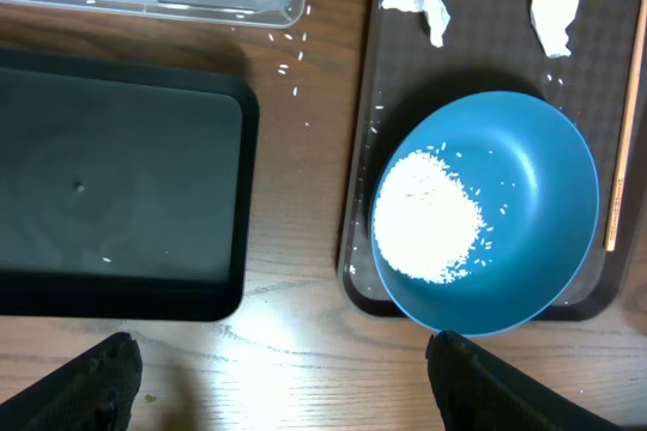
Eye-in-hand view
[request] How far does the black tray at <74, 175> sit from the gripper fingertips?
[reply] 10.5 in.
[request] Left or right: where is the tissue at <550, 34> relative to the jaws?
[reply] Right.
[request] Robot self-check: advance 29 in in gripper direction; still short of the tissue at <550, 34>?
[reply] Nope.
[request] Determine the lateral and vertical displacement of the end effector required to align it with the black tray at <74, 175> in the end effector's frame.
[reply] Left by 6.3 in, down by 1.2 in.
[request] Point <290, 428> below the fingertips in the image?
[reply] Yep.
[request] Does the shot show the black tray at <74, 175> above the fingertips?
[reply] Yep.
